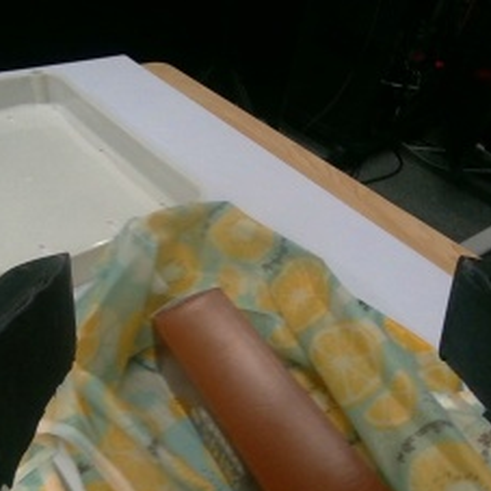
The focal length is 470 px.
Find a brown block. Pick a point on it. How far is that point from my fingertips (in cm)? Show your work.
Where the fingertips would meet: at (248, 286), depth ~ 11.2 cm
Brown block: at (262, 412), depth ~ 23.7 cm
Forward = object depth - fingertip depth = 23.7 - 11.2 = 12.5 cm
Right of the fingertips ~ 1.7 cm
Down from the fingertips ~ 7.1 cm
Straight-line distance = sqrt(forward**2 + right**2 + down**2) = sqrt(12.5**2 + 1.7**2 + 7.1**2) = 14.5 cm
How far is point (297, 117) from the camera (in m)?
1.97
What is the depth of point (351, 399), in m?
0.25
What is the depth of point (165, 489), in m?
0.22
